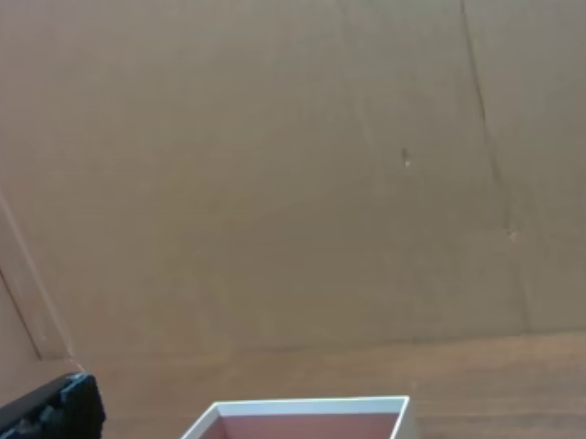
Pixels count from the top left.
Which one is closer to the lens, the point at (x=576, y=306) or the point at (x=4, y=84), in this image?
The point at (x=576, y=306).
Find the distance between the point at (x=68, y=46) and the camera.
80.1 cm.
what is the distance from camera to the point at (x=219, y=96) minus the distance to the point at (x=477, y=221)
10.0 cm.
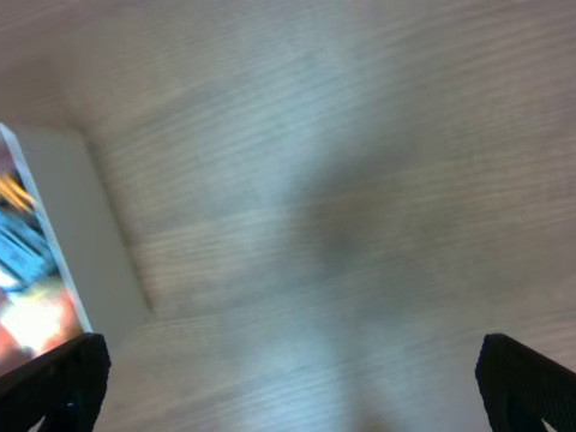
Which one is closer to the lens, the point at (x=135, y=265) or the point at (x=457, y=39), in this image?
The point at (x=457, y=39).
Find the distance between the point at (x=9, y=72) and the camera.
35.5 cm.
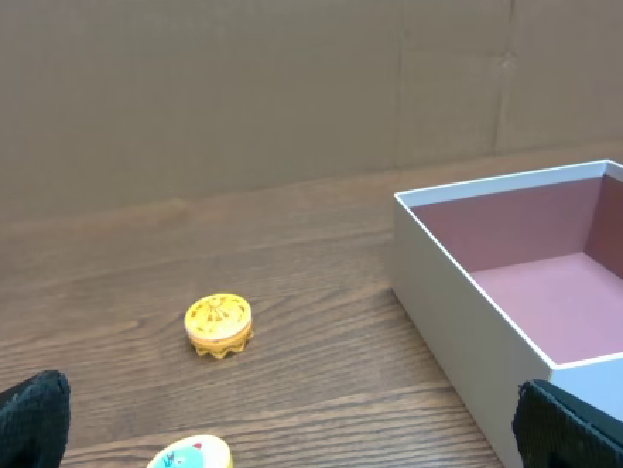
Which one is closer to the lens, the point at (x=543, y=129) or the point at (x=123, y=324), in this image?
The point at (x=123, y=324).
Find the distance between the point at (x=314, y=291) and the camera.
40.6 cm.
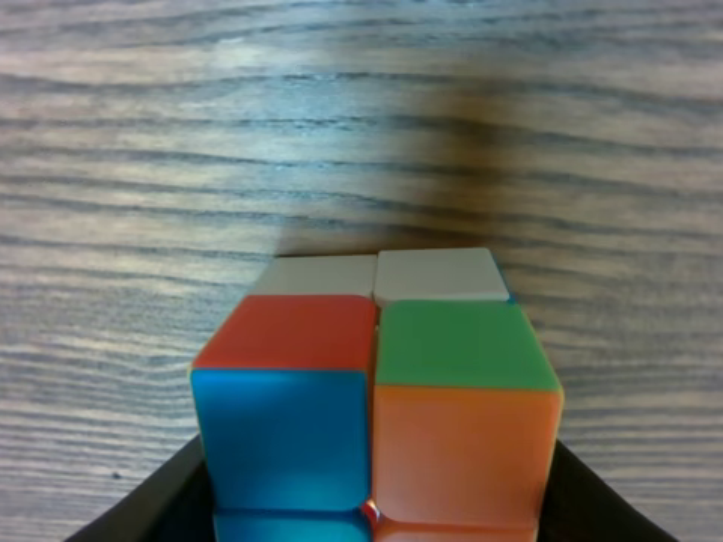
Which one is closer to the lens, the point at (x=289, y=103) or the point at (x=393, y=502), in this image?
The point at (x=393, y=502).
Find the distance between the point at (x=317, y=103) and the camera.
10.0 cm.
